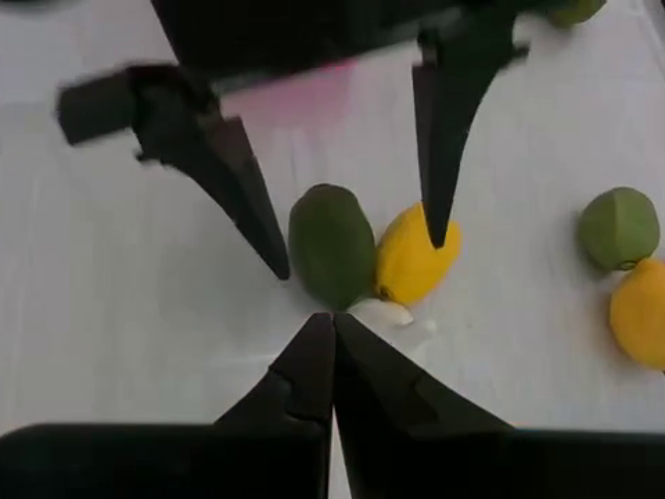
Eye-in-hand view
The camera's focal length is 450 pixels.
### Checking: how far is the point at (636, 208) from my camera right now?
Around 32 centimetres.

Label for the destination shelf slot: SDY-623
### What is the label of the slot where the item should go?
The item should go to the slot labelled SDY-623.

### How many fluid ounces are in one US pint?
16 fluid ounces

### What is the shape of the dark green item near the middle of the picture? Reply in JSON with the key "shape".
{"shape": "oval"}

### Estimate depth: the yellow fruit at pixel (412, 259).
Around 26 centimetres.

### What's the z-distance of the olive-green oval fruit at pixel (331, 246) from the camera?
Around 25 centimetres.

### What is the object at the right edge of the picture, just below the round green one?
A yellow fruit, perhaps a lemon

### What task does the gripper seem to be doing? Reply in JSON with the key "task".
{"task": "reaching for or picking up produce from a white surface"}

